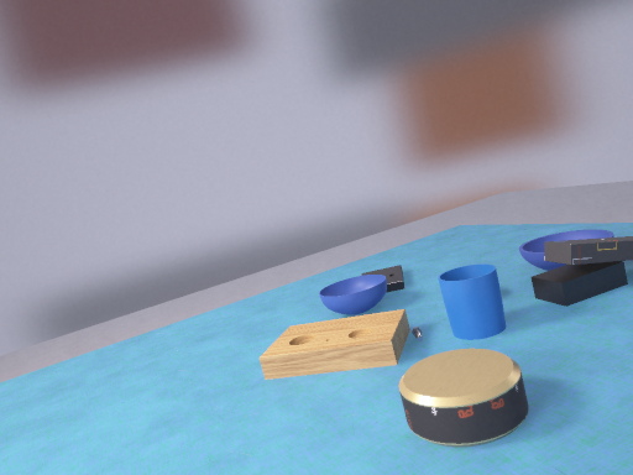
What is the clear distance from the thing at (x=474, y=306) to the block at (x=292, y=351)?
5cm
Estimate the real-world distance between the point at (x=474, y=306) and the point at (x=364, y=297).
18cm
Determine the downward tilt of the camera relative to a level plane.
7 deg
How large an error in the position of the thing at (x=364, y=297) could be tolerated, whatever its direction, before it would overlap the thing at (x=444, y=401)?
25cm
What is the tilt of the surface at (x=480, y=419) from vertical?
0 deg
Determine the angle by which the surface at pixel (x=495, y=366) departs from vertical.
90 deg
